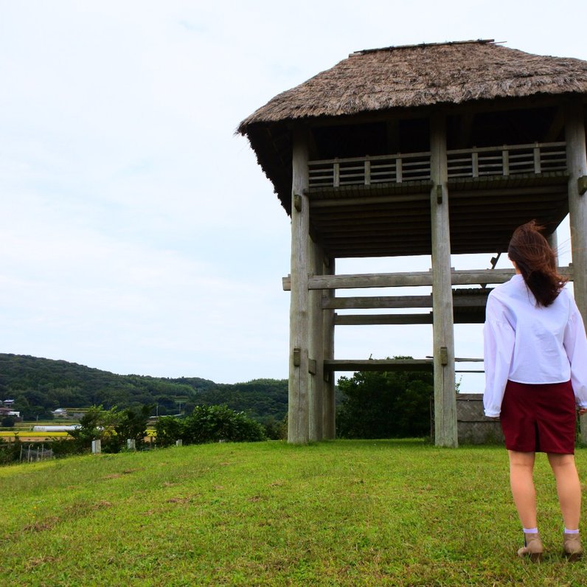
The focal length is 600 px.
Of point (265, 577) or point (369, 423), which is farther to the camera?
point (369, 423)

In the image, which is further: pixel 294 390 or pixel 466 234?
pixel 466 234

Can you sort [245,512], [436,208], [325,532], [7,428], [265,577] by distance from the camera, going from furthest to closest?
[7,428] > [436,208] > [245,512] > [325,532] > [265,577]

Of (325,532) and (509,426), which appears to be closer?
(509,426)

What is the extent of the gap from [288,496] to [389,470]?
87.0 inches

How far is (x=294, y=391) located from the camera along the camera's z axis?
12383mm

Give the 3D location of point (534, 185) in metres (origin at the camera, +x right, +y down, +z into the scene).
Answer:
(4.94, -2.22, 12.38)

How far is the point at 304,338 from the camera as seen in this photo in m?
12.6

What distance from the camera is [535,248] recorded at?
3473 millimetres

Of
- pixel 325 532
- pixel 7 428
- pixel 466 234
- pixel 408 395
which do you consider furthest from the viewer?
pixel 7 428

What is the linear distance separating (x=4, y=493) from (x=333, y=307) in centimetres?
1000

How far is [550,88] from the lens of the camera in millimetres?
11367

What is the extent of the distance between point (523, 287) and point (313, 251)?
12.5 meters

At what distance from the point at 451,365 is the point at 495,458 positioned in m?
3.23

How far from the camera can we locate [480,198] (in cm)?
1315

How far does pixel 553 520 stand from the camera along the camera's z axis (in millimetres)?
4258

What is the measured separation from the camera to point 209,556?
12.3 feet

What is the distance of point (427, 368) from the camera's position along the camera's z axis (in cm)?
1507

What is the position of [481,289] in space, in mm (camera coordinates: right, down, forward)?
(4943, -106, 15820)

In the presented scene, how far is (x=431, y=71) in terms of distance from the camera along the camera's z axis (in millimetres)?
13398

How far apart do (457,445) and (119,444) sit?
11513mm

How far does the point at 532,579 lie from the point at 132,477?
5693 mm

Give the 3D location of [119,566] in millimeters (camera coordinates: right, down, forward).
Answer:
(-1064, 1667, 3680)
